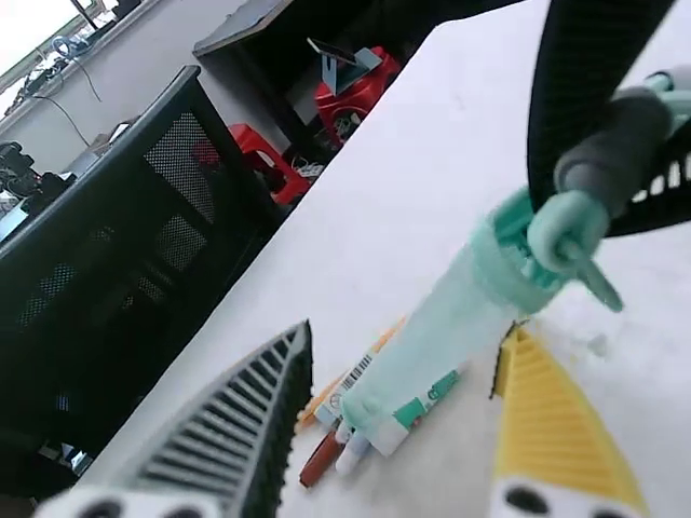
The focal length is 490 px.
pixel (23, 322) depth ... 49.2 cm
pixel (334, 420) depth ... 33.8 cm
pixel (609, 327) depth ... 28.8 cm
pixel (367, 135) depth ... 65.5 cm
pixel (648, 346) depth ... 26.8 cm
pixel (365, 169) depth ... 59.4 cm
